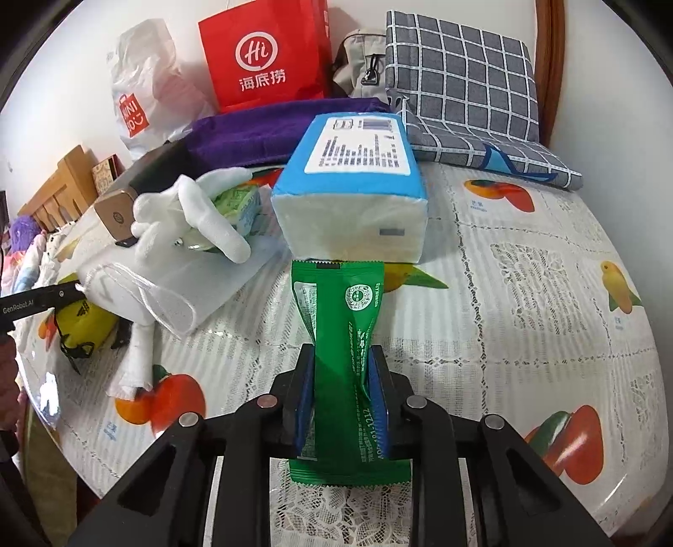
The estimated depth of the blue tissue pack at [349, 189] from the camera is 13.2 cm.
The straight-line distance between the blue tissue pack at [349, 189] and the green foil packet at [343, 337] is 7.6 cm.
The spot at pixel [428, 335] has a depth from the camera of 13.6 cm.
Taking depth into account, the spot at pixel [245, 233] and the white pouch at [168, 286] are 8.0 cm apart.
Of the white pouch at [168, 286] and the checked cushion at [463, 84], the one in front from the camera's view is the white pouch.
